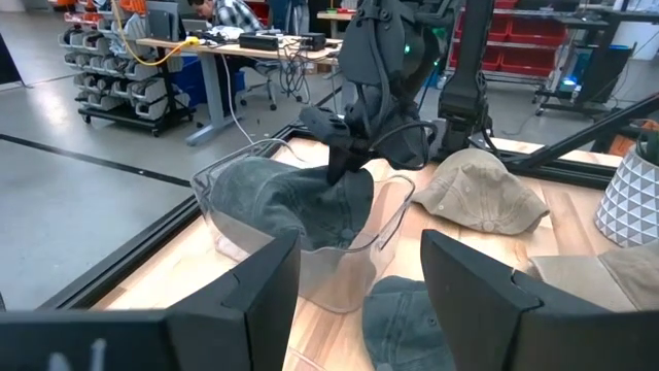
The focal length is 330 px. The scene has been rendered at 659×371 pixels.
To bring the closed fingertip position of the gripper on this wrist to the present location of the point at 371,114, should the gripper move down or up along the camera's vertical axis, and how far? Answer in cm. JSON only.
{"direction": "up", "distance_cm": 9.4}

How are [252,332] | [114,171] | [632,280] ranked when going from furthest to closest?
[114,171], [632,280], [252,332]

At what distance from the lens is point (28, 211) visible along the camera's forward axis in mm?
2057

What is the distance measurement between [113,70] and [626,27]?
4820 millimetres

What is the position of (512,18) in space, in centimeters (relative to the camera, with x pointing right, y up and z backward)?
(214.5, 203.9, -392.9)

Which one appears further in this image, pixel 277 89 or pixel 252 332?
pixel 277 89

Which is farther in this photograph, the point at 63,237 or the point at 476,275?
the point at 63,237

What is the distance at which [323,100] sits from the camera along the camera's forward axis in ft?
11.642

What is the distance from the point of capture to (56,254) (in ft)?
5.750

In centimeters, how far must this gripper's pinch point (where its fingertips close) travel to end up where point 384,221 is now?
41.8

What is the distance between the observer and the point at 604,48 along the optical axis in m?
3.339

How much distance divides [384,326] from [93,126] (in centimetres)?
381.8

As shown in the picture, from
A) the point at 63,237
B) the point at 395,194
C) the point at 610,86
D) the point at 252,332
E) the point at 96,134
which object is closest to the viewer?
the point at 252,332

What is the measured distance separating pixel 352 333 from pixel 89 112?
381.8 cm

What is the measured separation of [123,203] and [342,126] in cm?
228.6

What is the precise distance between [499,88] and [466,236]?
4667 millimetres

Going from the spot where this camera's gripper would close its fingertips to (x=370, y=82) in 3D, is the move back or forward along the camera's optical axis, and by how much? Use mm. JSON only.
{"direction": "forward", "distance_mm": 193}

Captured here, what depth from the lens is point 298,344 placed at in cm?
33.7

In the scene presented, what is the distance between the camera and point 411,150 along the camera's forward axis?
0.351 metres

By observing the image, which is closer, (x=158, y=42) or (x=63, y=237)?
(x=63, y=237)

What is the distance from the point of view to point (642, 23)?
10.404 ft

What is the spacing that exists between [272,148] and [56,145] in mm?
3106

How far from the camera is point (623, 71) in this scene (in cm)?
342.9

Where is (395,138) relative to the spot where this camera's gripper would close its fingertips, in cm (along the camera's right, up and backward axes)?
(5.6, 7.1, -23.5)

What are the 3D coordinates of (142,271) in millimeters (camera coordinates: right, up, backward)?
(-243, -105, -424)

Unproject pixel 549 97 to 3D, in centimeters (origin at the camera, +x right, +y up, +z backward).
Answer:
(246.4, 104.2, -374.6)

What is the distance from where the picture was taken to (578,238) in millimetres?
498
